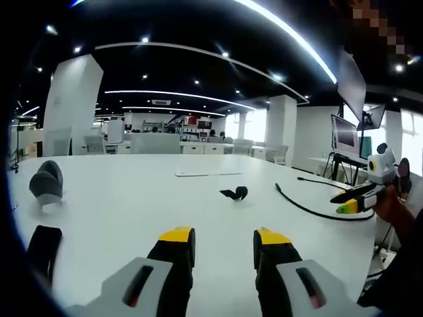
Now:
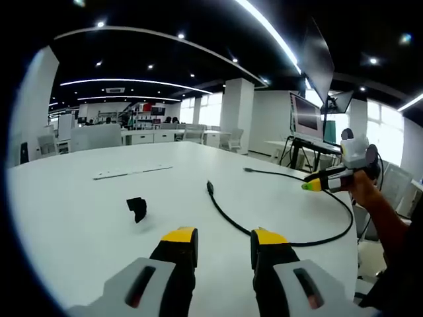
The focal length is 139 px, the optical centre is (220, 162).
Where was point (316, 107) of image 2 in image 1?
[353, 126]
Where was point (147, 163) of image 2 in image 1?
[218, 169]
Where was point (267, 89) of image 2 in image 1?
[309, 105]
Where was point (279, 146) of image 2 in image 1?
[322, 163]
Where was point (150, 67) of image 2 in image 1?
[196, 82]
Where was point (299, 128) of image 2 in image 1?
[339, 145]
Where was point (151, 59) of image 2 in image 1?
[196, 75]
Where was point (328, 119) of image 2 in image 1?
[365, 135]
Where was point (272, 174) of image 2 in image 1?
[319, 183]
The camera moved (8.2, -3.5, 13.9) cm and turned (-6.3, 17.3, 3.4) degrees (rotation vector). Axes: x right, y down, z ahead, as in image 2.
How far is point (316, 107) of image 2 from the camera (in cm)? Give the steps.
In image 1: (353, 126)
Lens distortion: too large to triangulate
Depth: about 68.7 cm
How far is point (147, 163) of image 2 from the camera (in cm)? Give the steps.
In image 1: (218, 169)
Lens distortion: too large to triangulate
Depth: about 49.0 cm
